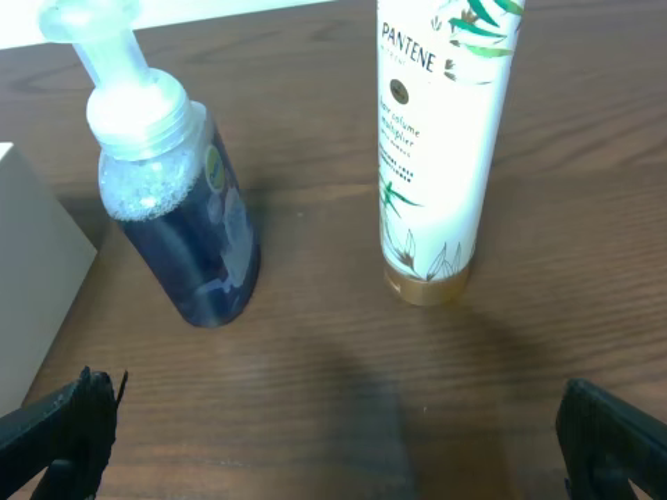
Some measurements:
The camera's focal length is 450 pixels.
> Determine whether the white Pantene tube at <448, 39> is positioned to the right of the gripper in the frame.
Yes
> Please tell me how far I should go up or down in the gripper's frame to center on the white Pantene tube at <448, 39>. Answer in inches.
2.8 inches up
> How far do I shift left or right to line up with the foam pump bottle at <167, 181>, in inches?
2.8 inches left
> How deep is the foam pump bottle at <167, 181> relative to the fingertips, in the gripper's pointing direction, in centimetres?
11.1 centimetres
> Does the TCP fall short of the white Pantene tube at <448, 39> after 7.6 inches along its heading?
No
